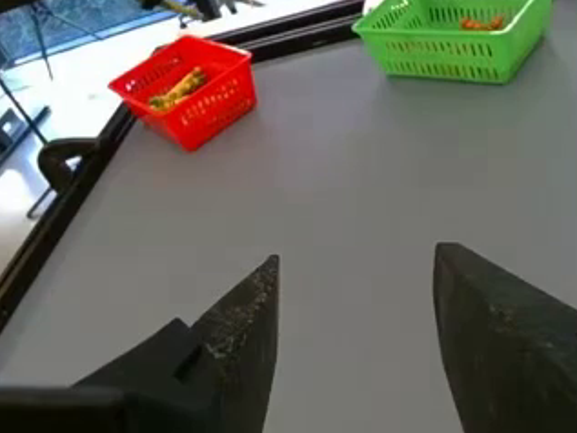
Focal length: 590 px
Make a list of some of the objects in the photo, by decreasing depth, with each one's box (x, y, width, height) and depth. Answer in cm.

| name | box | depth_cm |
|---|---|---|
| yellow object | [149, 67, 57, 44] | 68.0 |
| red plastic basket | [109, 36, 148, 115] | 58.6 |

